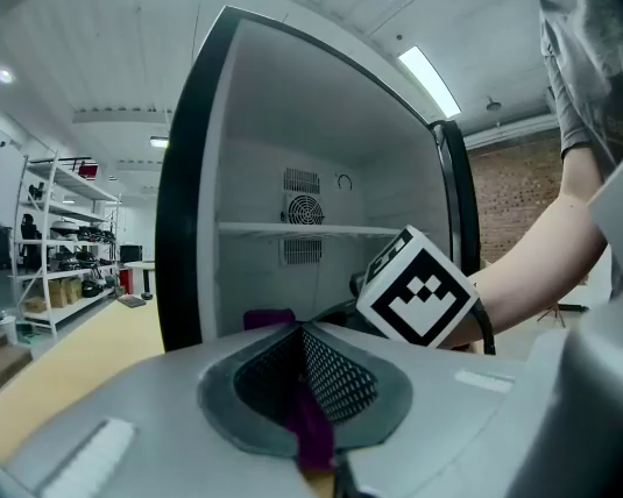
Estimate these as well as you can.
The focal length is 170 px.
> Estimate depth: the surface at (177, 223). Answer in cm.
Roughly 7.4 centimeters.
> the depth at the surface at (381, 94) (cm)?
The surface at (381, 94) sits about 19.0 centimeters away.
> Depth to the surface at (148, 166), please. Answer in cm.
About 267.2 centimeters.
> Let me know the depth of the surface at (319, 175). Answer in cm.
The depth is 37.9 centimeters.
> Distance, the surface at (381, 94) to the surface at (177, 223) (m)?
About 0.291 meters apart.
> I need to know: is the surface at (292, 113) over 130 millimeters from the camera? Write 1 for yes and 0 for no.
1
